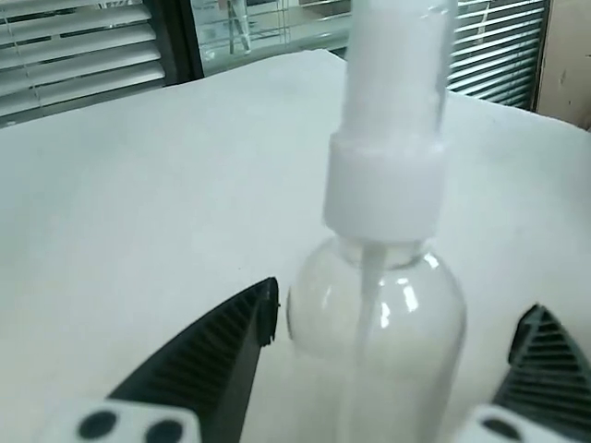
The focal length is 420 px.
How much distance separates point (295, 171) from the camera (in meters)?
0.332

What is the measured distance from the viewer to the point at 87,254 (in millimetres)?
256

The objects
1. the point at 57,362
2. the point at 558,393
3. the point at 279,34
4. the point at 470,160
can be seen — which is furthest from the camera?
the point at 279,34

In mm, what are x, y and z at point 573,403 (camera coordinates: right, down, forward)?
(50, 34, 77)

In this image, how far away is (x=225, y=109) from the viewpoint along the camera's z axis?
0.445 m

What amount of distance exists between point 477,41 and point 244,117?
0.726 metres

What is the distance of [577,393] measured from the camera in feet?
0.261

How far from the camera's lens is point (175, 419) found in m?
0.073

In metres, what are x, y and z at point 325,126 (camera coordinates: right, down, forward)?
(0.021, -0.091, 0.399)

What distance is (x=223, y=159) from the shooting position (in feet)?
1.156

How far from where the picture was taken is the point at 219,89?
0.492 m

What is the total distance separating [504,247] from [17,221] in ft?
1.049

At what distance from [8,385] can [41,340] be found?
0.025 m

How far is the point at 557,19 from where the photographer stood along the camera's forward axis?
3.241 ft

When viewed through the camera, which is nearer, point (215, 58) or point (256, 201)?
point (256, 201)

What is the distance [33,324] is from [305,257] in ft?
0.477

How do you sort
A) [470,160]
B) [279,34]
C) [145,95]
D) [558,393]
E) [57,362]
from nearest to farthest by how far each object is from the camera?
[558,393], [57,362], [470,160], [145,95], [279,34]

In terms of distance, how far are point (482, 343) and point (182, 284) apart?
6.15 inches

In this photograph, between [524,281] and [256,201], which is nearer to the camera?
[524,281]

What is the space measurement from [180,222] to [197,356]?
19.4 centimetres

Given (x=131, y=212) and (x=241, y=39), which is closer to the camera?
(x=131, y=212)

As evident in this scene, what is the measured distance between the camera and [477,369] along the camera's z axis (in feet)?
0.599

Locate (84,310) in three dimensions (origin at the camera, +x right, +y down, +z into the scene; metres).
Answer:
(-0.114, 0.046, 0.218)
